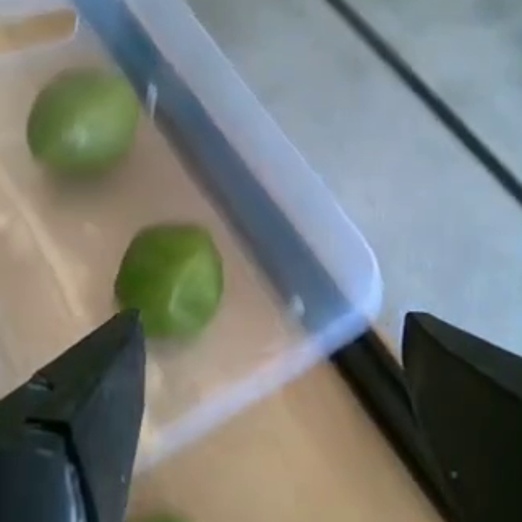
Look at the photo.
What's the green fruit at [171, 271]'s width?
1. 7.9 cm
2. 4.7 cm
3. 2.8 cm
4. 13.2 cm
-> 2
i need the depth for the green fruit at [171, 271]
1. 34.1 cm
2. 22.4 cm
-> 2
